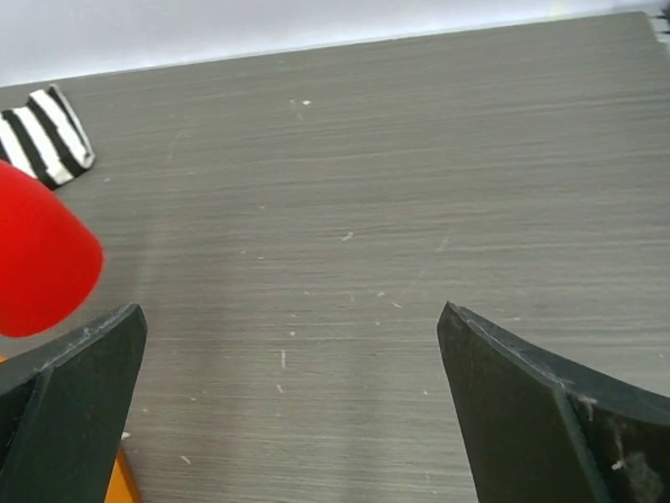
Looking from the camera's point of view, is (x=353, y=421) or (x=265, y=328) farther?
(x=265, y=328)

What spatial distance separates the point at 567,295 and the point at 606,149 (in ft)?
0.56

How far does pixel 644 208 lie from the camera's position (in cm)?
47.3

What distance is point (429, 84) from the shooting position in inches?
23.87

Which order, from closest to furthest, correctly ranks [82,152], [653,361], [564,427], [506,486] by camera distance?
[564,427] → [506,486] → [653,361] → [82,152]

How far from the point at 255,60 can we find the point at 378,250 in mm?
357

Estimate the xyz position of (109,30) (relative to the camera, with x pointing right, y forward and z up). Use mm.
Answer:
(-319, 701, 313)

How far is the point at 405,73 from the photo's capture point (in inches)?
24.51

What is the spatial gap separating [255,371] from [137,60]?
1.764 feet

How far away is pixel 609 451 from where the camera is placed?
7.2 centimetres

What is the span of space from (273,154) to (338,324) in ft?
0.75

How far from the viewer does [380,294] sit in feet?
1.52

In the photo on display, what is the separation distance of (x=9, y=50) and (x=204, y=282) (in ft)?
1.78

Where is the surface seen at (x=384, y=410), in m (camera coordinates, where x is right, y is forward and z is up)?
(0.039, 0.407, -0.126)

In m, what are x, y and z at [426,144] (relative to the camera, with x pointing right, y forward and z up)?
(0.096, 0.555, 0.114)

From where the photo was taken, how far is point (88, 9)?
2.217 feet

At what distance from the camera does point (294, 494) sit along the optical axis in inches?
15.05

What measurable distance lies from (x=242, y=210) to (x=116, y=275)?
14.8 cm

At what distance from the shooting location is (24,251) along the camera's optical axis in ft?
0.84

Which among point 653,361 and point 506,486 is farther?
point 653,361

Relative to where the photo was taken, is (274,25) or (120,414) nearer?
(120,414)

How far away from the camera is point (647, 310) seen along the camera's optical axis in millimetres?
421

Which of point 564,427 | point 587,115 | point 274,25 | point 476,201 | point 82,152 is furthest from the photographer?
point 274,25
